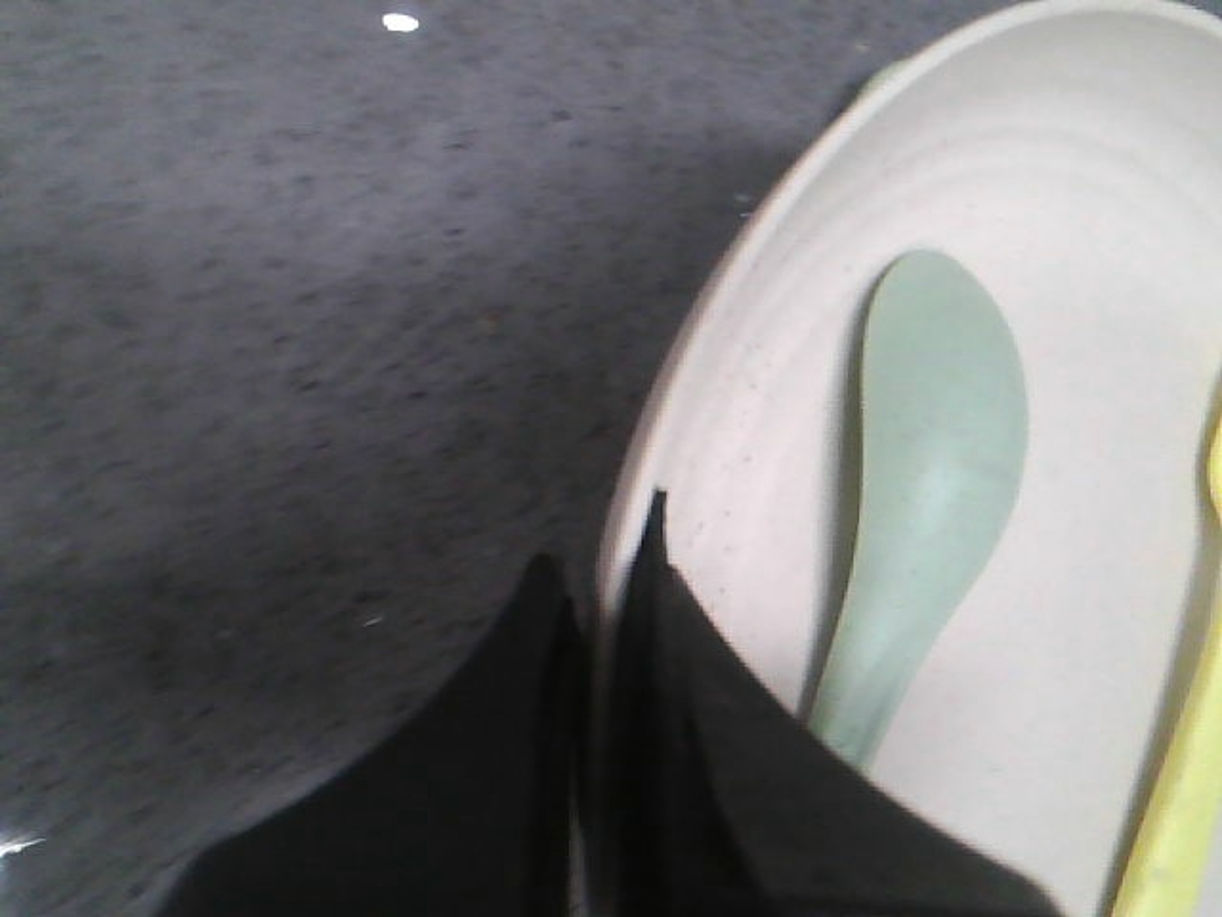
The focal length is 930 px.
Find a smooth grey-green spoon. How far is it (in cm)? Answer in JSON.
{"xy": [944, 396], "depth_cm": 17.9}
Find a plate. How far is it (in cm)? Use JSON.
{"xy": [1041, 148], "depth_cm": 18.1}
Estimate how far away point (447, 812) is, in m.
0.065
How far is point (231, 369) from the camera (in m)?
0.206
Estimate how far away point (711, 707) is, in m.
0.083
